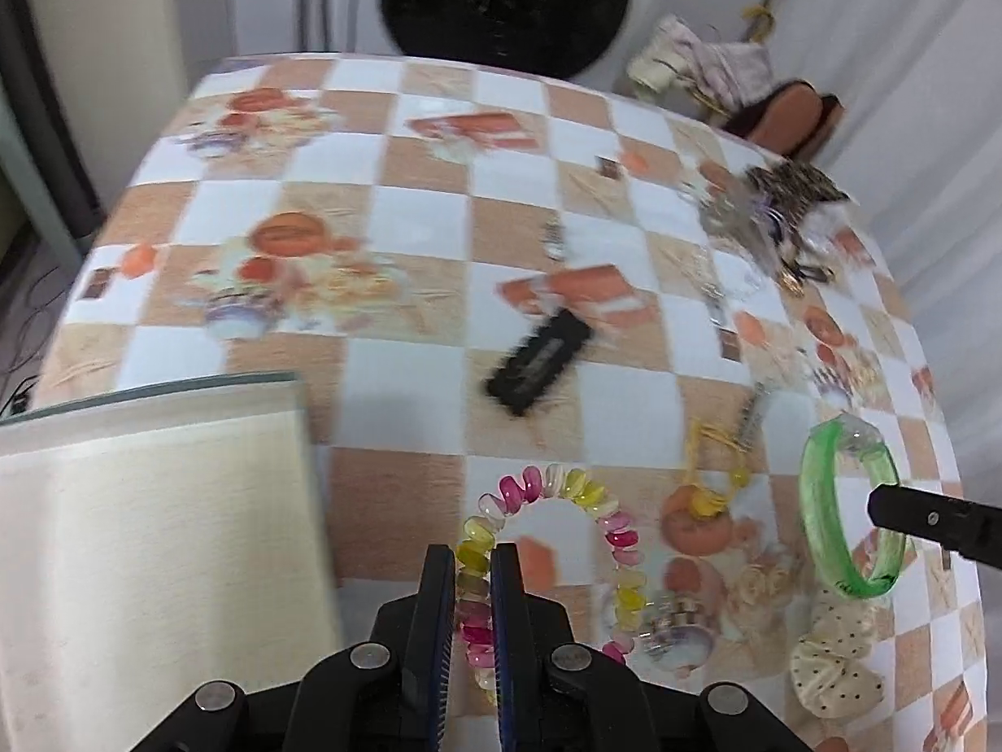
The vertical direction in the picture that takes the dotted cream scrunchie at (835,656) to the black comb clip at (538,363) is up.
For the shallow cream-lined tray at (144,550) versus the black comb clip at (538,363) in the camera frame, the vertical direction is down.
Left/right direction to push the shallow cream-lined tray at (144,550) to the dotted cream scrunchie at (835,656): right.
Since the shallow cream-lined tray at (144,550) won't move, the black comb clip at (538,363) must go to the left in the image to meet it.
